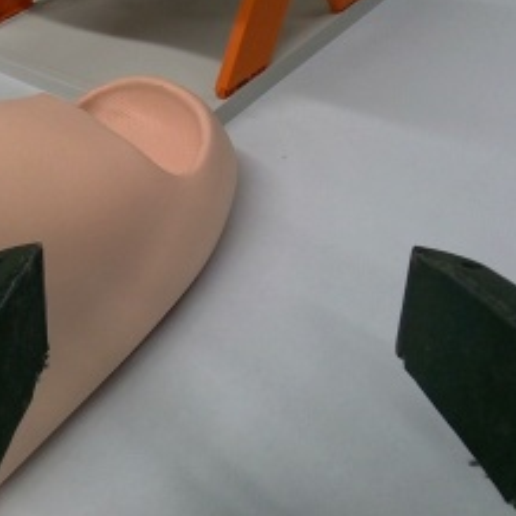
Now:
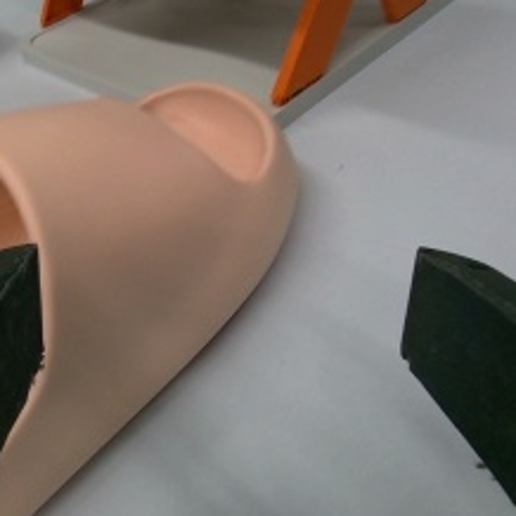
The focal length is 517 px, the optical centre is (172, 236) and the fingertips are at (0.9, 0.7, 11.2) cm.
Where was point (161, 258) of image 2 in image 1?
[90, 255]
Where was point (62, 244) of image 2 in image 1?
out of view
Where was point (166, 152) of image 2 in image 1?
[98, 149]
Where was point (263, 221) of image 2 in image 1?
[199, 215]
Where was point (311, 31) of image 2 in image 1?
[251, 22]
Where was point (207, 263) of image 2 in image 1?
[139, 259]
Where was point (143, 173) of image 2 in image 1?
[71, 171]
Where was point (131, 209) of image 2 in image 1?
[57, 207]
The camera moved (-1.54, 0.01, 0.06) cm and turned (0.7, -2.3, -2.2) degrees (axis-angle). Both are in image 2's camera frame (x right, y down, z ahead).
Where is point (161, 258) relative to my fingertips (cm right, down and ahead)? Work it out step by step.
Same point in image 1: (90, 255)
Lens distortion: small
Corrected for the turn = (90, 255) rotated by (-0.7, 2.3, 2.2) degrees = (110, 258)
Shift in x = 110 - 161 = -51 px
Pixels from centre = 110 - 172 = -62 px
Depth = (focal length * move right - pixels from centre * move ahead) / shift = (517 * (-1.54) - (-62) * 0.06) / (-51) = (-796.18 - (-3.72)) / (-51) = -792.46 / (-51) = 15.5 cm
Right of the camera = (x - centre x) * depth / focal length = (161 - 172) * 15.5 / 517 = -0.3 cm
Down from the camera = (y - centre y) * depth / focal length = (258 - 236) * 15.5 / 517 = 0.7 cm
Offset = (right, down, depth) - fingertips = (-0.3, 0.7, 15.5) - (0.9, 0.7, 11.2) = (-1.2, 0.0, 4.3) cm
Would closing now pinch that exact spot? no
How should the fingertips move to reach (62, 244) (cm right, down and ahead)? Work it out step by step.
Same point in image 1: out of view, so can't triangulate
Depth: about 13.7 cm
Right of the camera = (x - centre x) * depth / focal length = (62 - 172) * 13.7 / 517 = -2.9 cm
Down from the camera = (y - centre y) * depth / focal length = (244 - 236) * 13.7 / 517 = 0.2 cm
Offset = (right, down, depth) - fingertips = (-2.9, 0.2, 13.7) - (0.9, 0.7, 11.2) = (-3.8, -0.5, 2.5) cm
Would closing now pinch that exact spot? no
